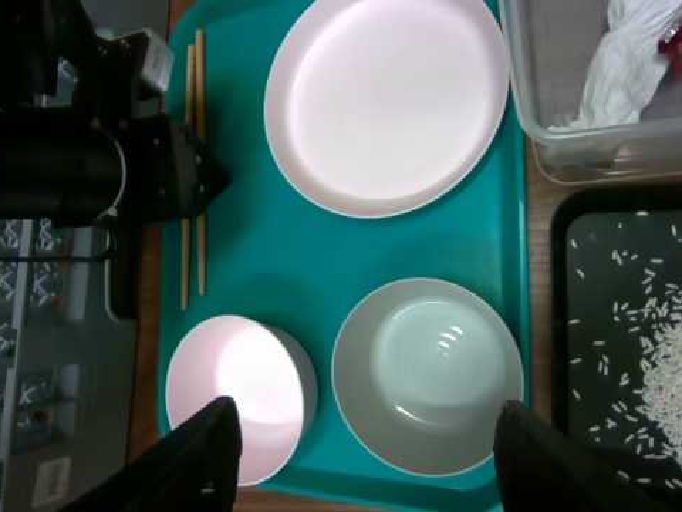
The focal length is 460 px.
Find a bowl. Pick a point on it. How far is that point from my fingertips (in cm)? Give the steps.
Where the fingertips would meet: at (364, 423), depth: about 9.5 cm
Bowl: at (428, 371), depth: about 32.0 cm
Ahead = object depth - fingertip depth = 32.0 - 9.5 = 22.5 cm
Right of the fingertips: about 4.4 cm
Down from the fingertips: about 4.7 cm
Straight-line distance = sqrt(ahead^2 + right^2 + down^2) = sqrt(22.5^2 + 4.4^2 + 4.7^2) = 23.4 cm
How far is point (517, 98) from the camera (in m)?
0.22
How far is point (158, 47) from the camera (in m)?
0.32
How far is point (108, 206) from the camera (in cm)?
28.2
